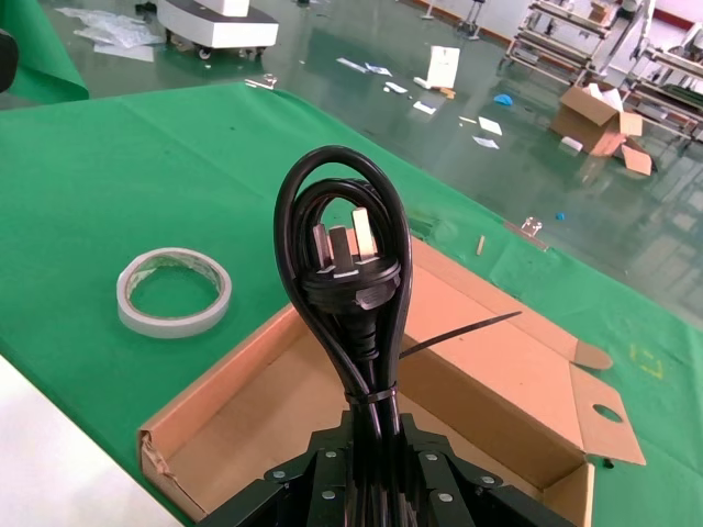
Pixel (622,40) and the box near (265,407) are 669cm apart.
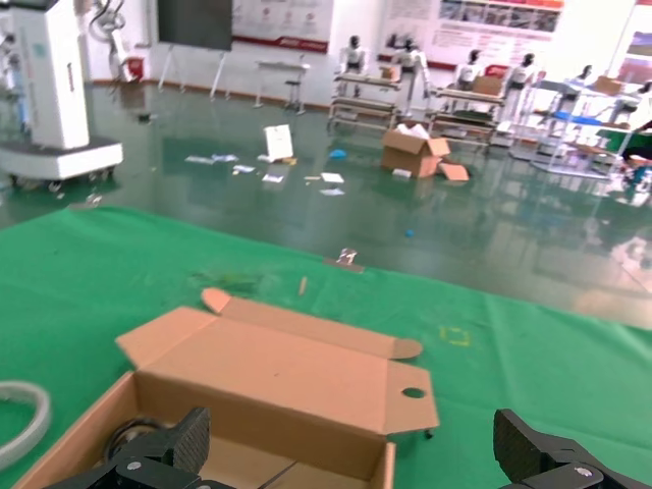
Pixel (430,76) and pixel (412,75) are 44cm apart.
